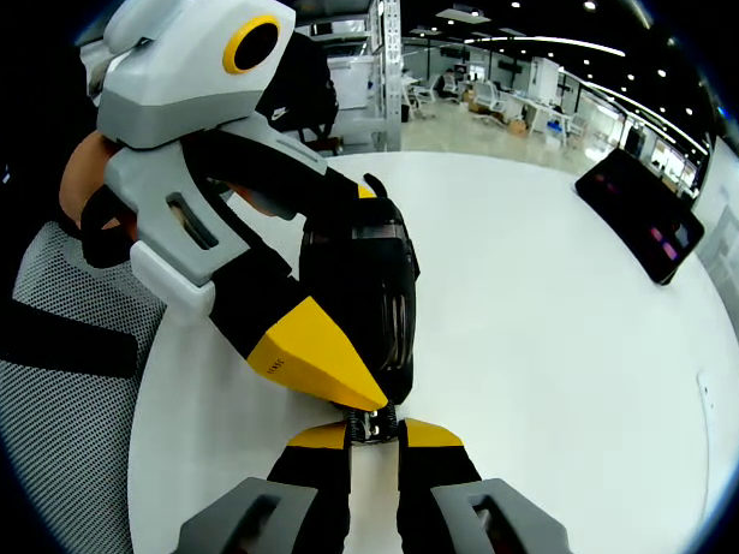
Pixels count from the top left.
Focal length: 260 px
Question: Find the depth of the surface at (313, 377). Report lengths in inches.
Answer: About 2.8 inches

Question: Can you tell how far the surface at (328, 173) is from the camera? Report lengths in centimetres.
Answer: About 14.1 centimetres

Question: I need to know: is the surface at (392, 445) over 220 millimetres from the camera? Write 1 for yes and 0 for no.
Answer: 0

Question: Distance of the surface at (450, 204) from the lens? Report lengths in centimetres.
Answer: About 26.5 centimetres

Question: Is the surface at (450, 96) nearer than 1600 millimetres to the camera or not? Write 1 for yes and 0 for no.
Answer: 0

